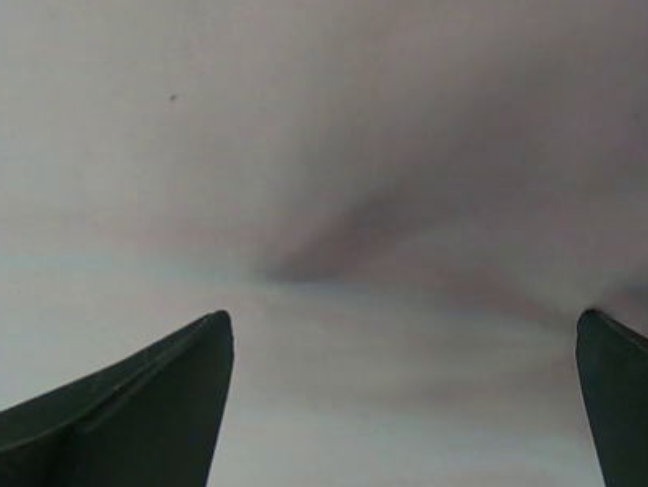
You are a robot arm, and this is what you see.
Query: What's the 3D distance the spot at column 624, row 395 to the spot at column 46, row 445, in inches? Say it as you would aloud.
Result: four inches
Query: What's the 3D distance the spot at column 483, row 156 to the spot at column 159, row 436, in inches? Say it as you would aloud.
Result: three inches
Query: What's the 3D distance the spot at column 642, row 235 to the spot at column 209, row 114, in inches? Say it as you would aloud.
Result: four inches
